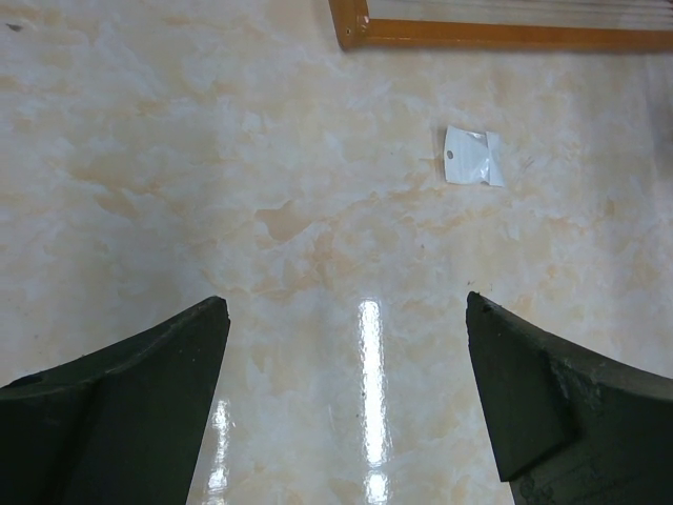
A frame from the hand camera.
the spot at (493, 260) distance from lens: 37.0 cm
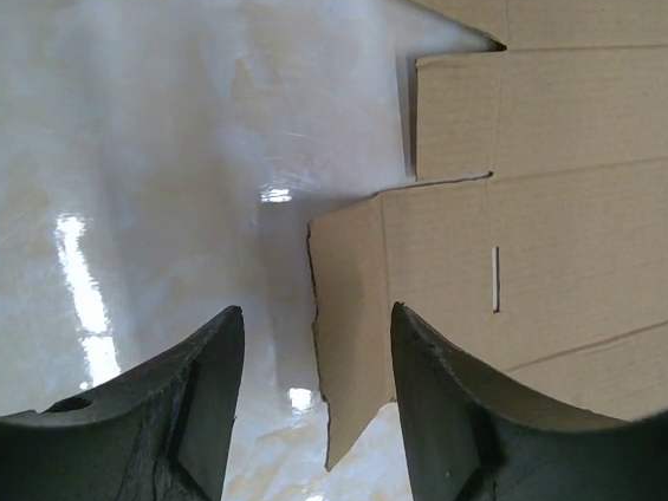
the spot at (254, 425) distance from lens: 17.8 cm
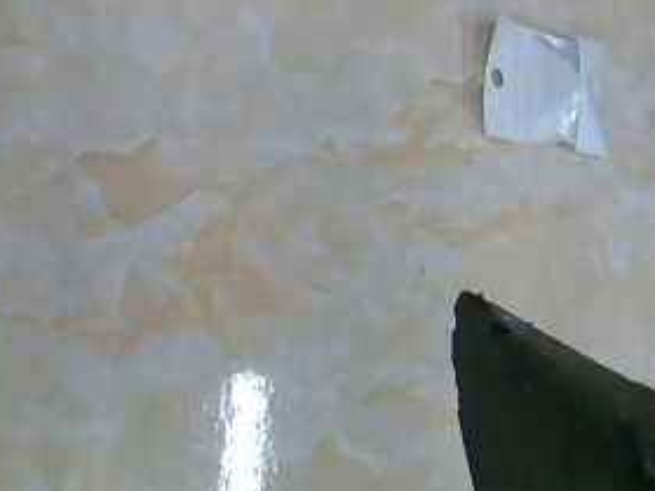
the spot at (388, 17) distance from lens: 37.5 cm
